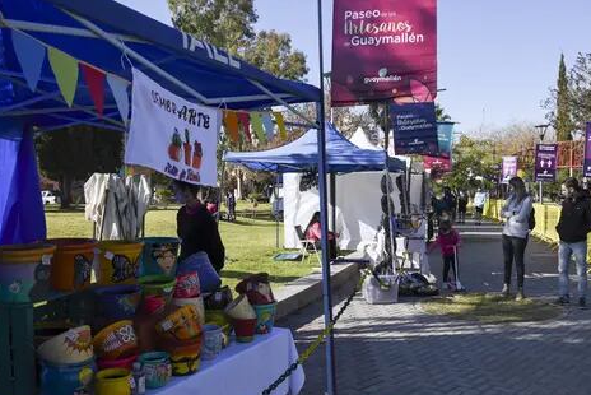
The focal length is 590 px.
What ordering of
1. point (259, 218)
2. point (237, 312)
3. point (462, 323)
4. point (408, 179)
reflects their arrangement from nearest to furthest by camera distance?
point (237, 312) → point (462, 323) → point (408, 179) → point (259, 218)

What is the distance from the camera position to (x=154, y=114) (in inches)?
120

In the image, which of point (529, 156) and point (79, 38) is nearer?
point (79, 38)

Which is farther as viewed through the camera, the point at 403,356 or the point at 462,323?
the point at 462,323

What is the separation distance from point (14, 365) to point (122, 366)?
0.47 m

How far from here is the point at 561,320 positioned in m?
7.83

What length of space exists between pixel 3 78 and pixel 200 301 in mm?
3213

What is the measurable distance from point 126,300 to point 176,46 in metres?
1.40

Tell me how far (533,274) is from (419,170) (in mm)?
8361

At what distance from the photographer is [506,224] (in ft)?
30.3

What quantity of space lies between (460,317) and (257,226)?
1825 cm

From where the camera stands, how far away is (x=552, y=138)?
180ft

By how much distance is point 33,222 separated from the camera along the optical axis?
253 inches

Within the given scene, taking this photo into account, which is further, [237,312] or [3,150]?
[3,150]

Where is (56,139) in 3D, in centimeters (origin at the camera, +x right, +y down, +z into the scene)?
(-1548, -376, 3968)

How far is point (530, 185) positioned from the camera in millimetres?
44916

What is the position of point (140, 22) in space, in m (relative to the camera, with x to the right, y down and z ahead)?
(-0.77, -0.87, 3.02)

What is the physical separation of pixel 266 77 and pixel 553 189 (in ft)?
156

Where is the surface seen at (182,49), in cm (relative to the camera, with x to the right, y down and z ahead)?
(-62, -82, 331)

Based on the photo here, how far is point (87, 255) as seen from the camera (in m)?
3.37

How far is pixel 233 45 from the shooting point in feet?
123

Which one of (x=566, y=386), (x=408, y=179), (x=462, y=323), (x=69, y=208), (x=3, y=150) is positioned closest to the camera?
(x=566, y=386)

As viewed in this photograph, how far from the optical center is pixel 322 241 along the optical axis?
5.13 meters
